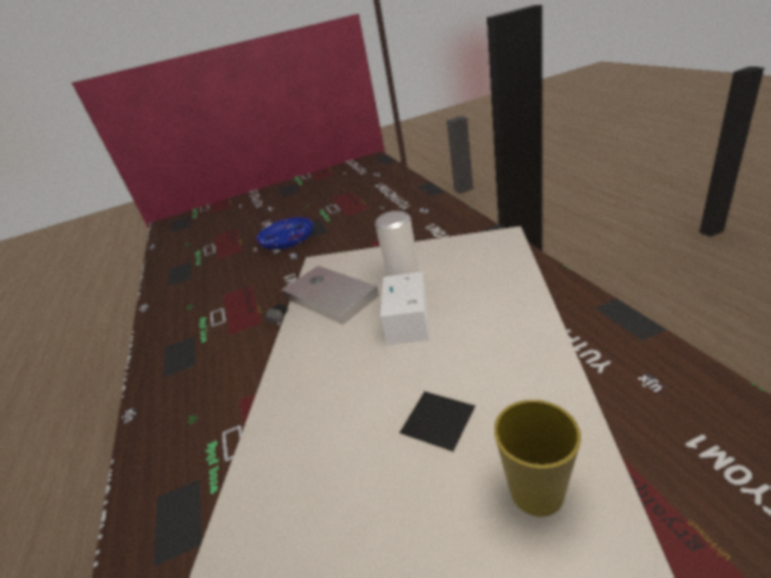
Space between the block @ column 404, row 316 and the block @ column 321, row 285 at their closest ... 31 millimeters
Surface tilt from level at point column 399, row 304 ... 1 degree
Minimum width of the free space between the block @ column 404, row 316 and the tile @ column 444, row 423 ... 97 millimeters
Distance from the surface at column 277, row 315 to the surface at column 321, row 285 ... 92 millimeters
